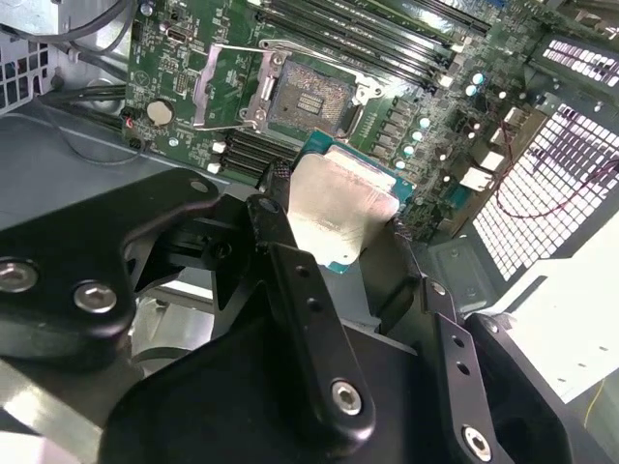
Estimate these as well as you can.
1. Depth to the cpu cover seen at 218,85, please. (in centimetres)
Roughly 30.4 cm
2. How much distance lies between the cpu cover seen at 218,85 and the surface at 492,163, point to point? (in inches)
Roughly 9.0 in
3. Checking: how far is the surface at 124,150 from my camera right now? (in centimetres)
Roughly 32.8 cm
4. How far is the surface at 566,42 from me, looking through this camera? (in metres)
Roughly 0.254 m
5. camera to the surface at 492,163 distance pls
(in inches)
Roughly 12.1 in
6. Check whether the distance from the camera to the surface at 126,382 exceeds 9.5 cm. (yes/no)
No
